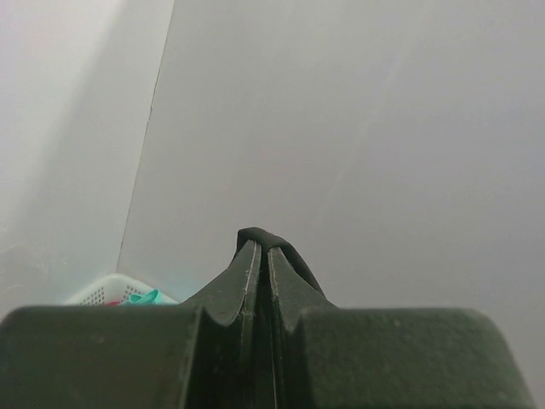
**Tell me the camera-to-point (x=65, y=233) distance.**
58.8 centimeters

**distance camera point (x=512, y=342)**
59.9 centimeters

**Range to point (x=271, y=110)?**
58.8 centimeters

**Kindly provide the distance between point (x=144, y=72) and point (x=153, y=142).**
14.0 centimeters

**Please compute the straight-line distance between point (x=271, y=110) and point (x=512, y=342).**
60.5 centimeters

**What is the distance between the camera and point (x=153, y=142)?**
67.4 centimeters

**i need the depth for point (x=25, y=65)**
39.1 centimeters

